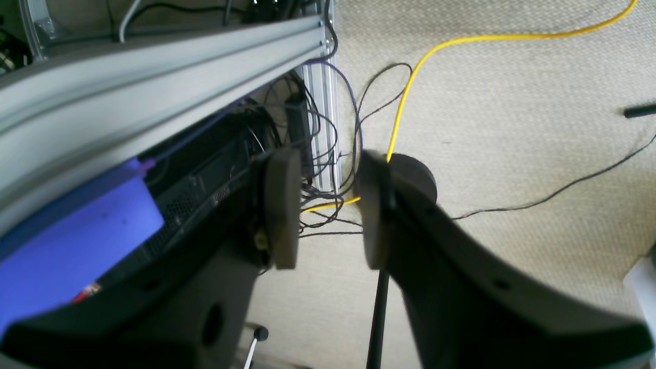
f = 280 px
Query: Which of the spot at pixel 261,290 and the spot at pixel 646,261 is the camera farther from?
Result: spot at pixel 261,290
Query: Let me know the depth of the spot at pixel 423,119. Answer in centimetres. Leave out the unit.
Result: 64.3
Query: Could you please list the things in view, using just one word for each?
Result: Gripper, cables, rails, carpet
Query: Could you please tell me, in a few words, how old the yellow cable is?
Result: Can't tell from the photo.
Query: Okay, the spot at pixel 326,325 versus the aluminium rail at 153,77: which one's closer to the camera?
Result: aluminium rail at 153,77
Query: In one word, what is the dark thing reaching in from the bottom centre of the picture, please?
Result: Gripper
